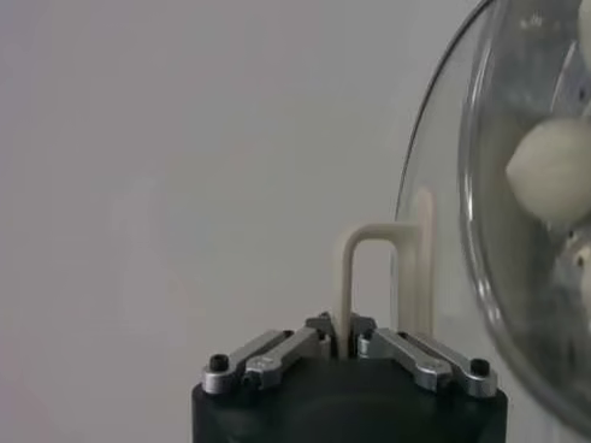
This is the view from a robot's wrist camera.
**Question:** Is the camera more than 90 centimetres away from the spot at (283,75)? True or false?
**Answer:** False.

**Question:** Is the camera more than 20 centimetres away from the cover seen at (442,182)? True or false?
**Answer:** True.

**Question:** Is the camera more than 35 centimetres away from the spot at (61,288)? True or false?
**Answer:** True.

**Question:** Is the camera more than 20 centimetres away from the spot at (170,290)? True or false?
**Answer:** True.

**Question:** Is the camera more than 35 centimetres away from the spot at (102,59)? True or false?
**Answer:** True.

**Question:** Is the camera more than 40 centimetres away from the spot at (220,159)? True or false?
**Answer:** True.

